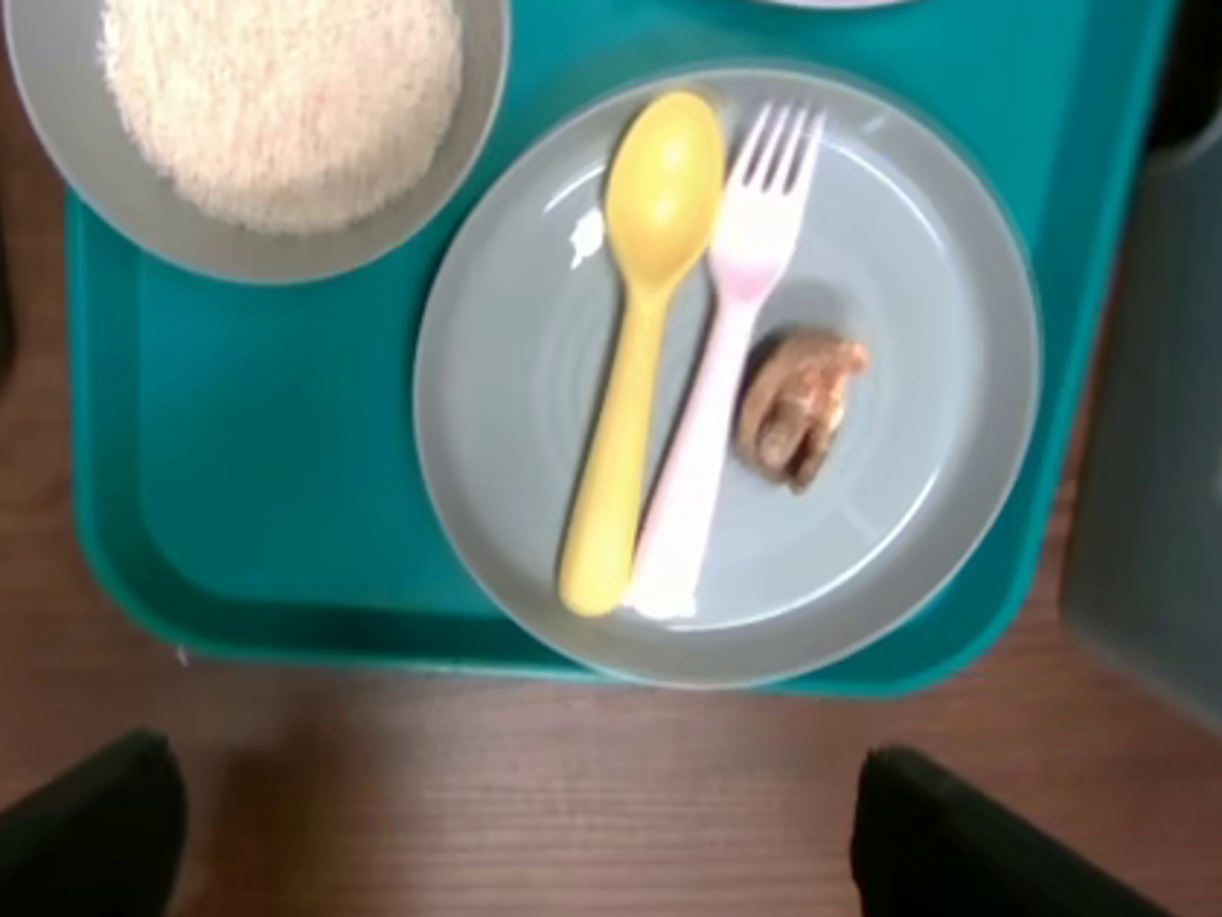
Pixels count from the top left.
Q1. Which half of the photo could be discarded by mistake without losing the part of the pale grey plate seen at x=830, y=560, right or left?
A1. Left.

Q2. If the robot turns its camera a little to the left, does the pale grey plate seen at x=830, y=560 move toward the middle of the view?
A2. No.

